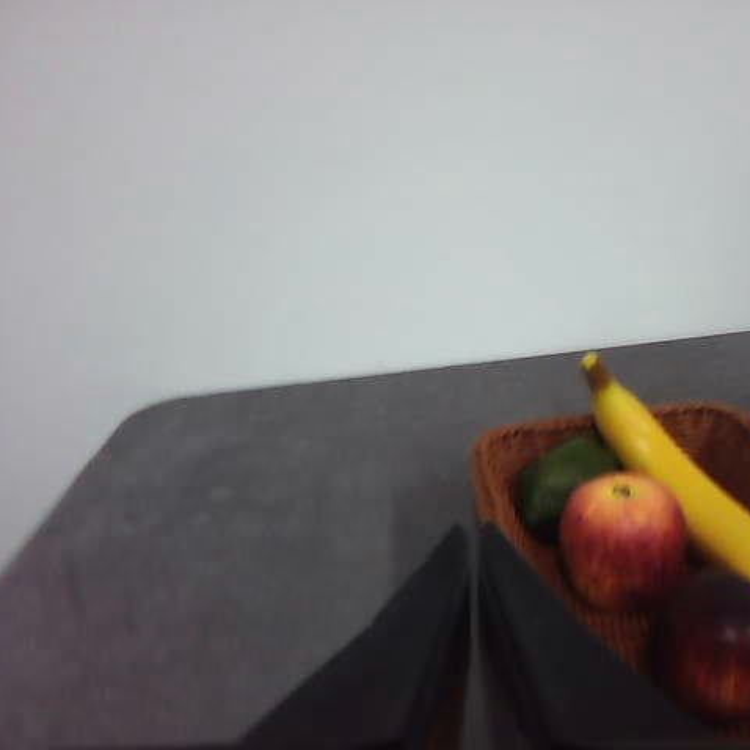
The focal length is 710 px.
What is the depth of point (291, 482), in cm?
58.1
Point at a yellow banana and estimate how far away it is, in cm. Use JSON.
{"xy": [730, 534], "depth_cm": 39.4}
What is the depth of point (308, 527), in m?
0.522
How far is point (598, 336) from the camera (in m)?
0.799
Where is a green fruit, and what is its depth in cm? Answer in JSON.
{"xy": [551, 476], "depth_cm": 44.5}
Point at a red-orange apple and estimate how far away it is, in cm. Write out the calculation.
Pixel: (622, 521)
Opposite edges: (618, 471), (628, 607)
Apparent size = sqrt((628 - 618)^2 + (607 - 471)^2) = 136 px
Actual size: about 7.3 cm
Distance = focal length * actual size / apparent size = 710 * 7.3 / 136 = 38.1 cm
